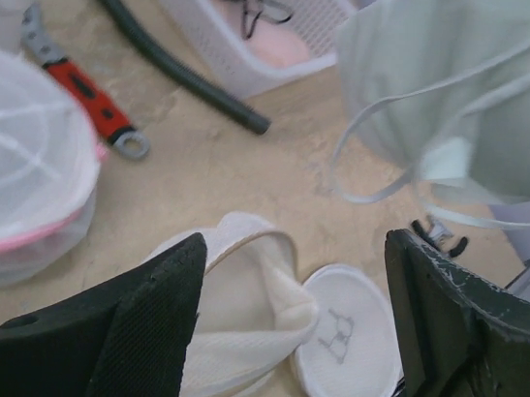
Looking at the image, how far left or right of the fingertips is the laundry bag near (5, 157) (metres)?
left by 0.195

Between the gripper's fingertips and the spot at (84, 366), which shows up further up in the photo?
the gripper's fingertips

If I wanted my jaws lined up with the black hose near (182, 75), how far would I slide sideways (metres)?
left by 0.164

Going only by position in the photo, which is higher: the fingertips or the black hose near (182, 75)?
the black hose near (182, 75)

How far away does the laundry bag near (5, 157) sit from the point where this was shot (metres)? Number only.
0.263

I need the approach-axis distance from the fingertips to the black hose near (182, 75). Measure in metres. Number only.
0.343

